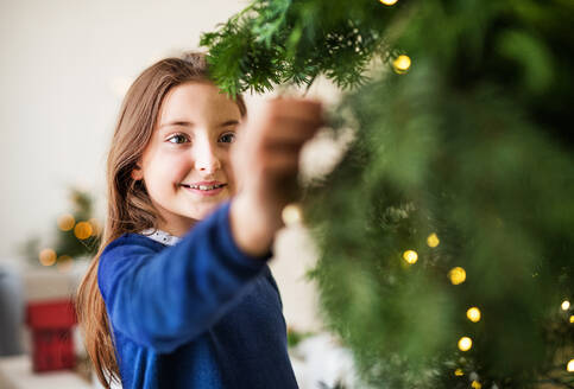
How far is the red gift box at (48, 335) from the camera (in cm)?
223.0
